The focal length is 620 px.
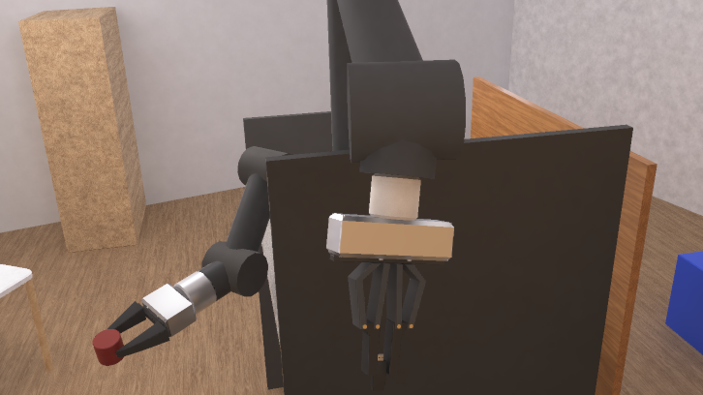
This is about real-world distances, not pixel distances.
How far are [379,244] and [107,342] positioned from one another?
0.644 meters

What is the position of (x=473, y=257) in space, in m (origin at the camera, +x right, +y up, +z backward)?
(0.219, -0.107, -1.121)

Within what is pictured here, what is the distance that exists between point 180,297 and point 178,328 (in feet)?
0.184

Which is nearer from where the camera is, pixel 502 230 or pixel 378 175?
pixel 378 175

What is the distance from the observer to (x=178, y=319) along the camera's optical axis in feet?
3.728

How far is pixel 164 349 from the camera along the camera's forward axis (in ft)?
8.908

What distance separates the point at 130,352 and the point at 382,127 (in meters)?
0.706

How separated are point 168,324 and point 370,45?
0.671m

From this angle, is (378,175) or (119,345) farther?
(119,345)

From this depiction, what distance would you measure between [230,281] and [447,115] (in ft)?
2.326

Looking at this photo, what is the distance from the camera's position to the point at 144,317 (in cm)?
116.0

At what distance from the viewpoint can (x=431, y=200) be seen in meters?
1.060

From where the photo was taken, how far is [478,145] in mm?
1040

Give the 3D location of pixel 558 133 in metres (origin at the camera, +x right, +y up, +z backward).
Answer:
(0.359, 0.112, -1.071)

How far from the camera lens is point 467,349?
3.930ft

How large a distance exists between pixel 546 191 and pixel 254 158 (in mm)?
600

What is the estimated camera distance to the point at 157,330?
1106 millimetres

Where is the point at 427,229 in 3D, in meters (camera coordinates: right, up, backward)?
(0.083, -0.035, -0.676)

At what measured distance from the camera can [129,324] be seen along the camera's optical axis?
1.140 metres

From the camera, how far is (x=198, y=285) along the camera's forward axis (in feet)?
3.854

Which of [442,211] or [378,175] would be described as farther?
[442,211]
